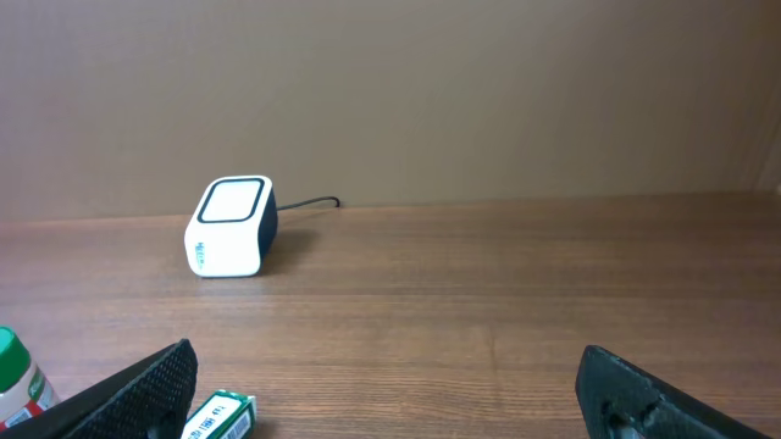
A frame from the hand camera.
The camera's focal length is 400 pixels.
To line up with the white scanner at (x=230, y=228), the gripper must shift left.
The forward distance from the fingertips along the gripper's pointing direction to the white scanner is 13 inches.
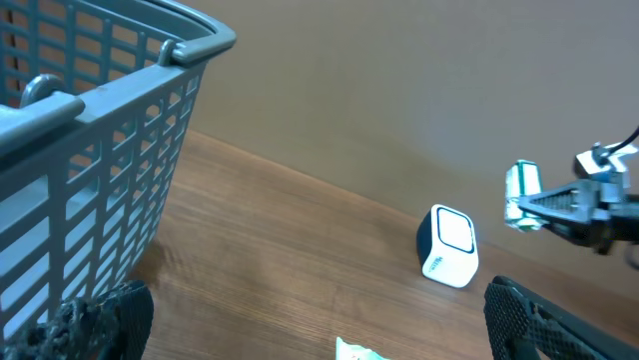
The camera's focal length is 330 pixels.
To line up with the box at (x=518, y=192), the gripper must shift right.
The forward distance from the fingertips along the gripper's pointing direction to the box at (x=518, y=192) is 13 inches.
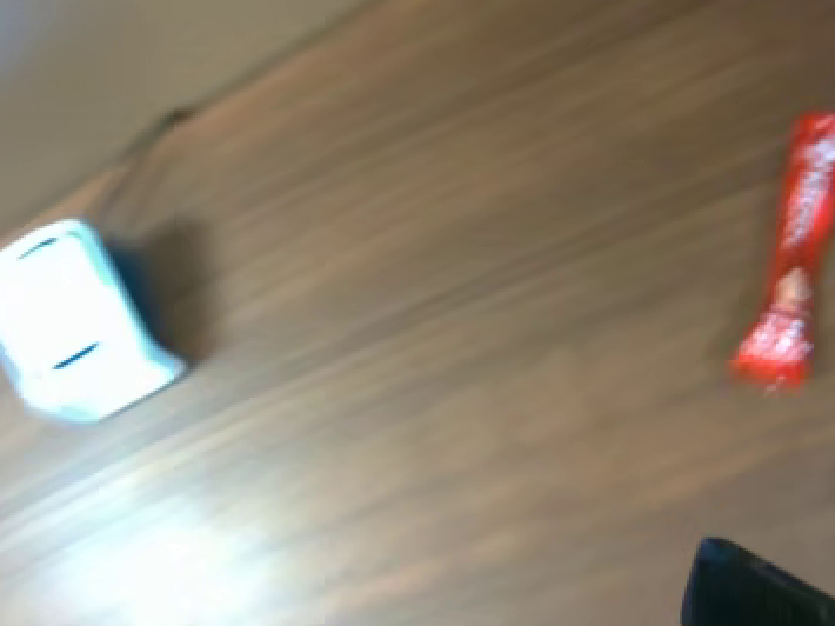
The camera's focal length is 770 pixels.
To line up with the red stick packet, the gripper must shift right.
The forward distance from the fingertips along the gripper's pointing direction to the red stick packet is 12 inches.
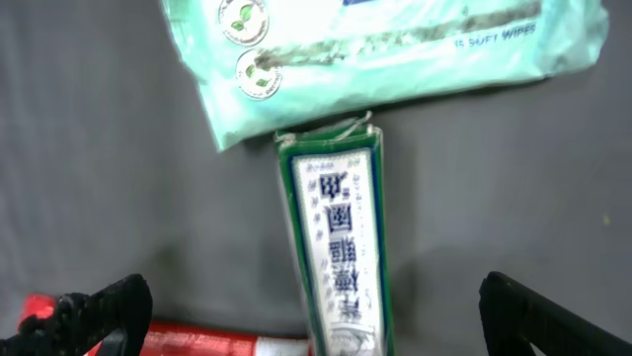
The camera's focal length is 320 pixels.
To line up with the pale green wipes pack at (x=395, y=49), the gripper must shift right.
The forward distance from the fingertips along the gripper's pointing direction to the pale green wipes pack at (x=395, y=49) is 1 inch.
